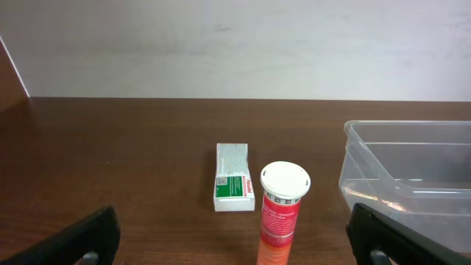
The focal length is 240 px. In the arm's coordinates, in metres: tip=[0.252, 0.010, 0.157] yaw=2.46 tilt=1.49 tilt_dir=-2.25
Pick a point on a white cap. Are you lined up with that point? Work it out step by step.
White cap: pixel (285, 179)
Spot straight below the gripper: below the image
Offset right in the image ≈ 0.035 m
Offset up in the image ≈ 0.059 m
Image right, in the arm's axes = (cos(yaw), sin(yaw)) = (cos(2.46), sin(2.46)) = (-0.777, 0.630)
Image up, in the arm's axes = (-sin(yaw), cos(yaw)) = (-0.630, -0.777)
Move = offset right × image right + offset up × image up = 0.035 × (-0.777, 0.630) + 0.059 × (-0.630, -0.777) = (-0.064, -0.024) m
Target = tip + move = (0.252, 0.010) + (-0.064, -0.024) = (0.188, -0.014) m
Length of the move = √((-0.064)² + (-0.024)²) = 0.068 m
Lined up (within 0.02 m)? 0.068 ≥ 0.02, so no
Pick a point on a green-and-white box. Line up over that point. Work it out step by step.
Green-and-white box: pixel (234, 197)
Spot straight below the gripper: below the image
Offset right in the image ≈ 0.000 m
Offset up in the image ≈ 0.148 m
Image right, in the arm's axes = (cos(yaw), sin(yaw)) = (cos(2.46), sin(2.46)) = (-0.777, 0.630)
Image up, in the arm's axes = (-sin(yaw), cos(yaw)) = (-0.630, -0.777)
Move = offset right × image right + offset up × image up = 0.000 × (-0.777, 0.630) + 0.148 × (-0.630, -0.777) = (-0.093, -0.115) m
Target = tip + move = (0.252, 0.010) + (-0.093, -0.115) = (0.159, -0.105) m
Length of the move = √((-0.093)² + (-0.115)²) = 0.148 m
Already lined up (within 0.02 m)? 0.148 ≥ 0.02, so no
